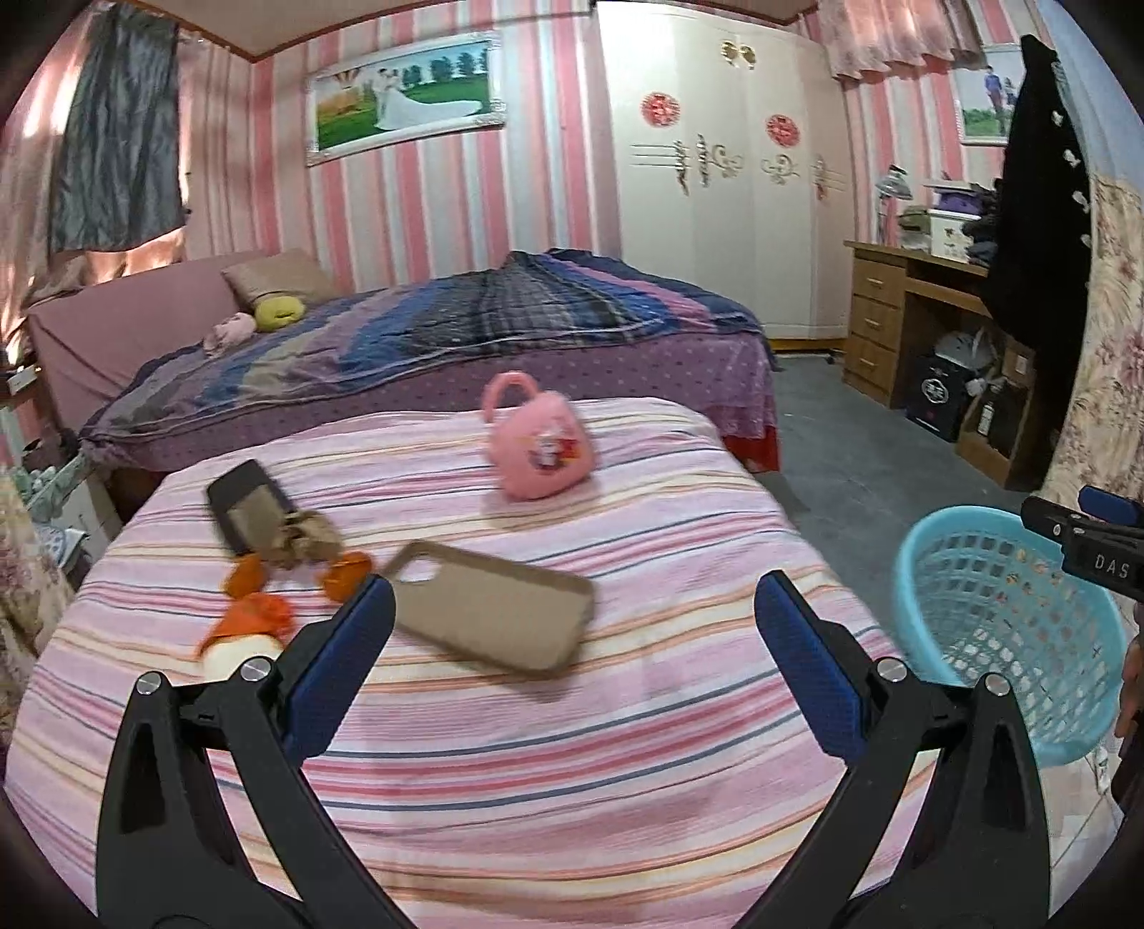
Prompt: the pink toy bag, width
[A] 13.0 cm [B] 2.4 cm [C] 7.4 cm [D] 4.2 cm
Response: C

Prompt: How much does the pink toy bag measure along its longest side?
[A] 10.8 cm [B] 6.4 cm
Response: A

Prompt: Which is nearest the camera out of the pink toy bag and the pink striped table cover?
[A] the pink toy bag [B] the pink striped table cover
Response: B

